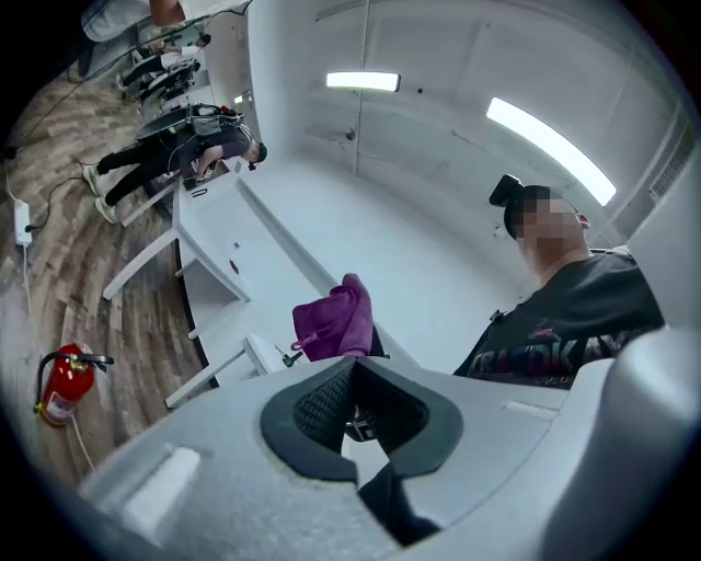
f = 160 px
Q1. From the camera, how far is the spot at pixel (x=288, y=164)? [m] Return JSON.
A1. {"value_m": 2.7}

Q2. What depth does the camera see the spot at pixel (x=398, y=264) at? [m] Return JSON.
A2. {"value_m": 1.6}

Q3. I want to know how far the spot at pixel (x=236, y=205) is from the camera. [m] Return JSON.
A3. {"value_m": 2.2}

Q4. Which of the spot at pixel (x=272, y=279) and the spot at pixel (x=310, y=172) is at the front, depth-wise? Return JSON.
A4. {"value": "spot at pixel (x=272, y=279)"}

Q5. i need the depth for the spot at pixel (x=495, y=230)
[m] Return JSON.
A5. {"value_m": 1.5}

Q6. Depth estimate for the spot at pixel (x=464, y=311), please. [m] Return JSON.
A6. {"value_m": 1.4}

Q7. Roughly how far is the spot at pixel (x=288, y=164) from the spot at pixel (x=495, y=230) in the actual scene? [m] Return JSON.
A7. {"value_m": 3.4}

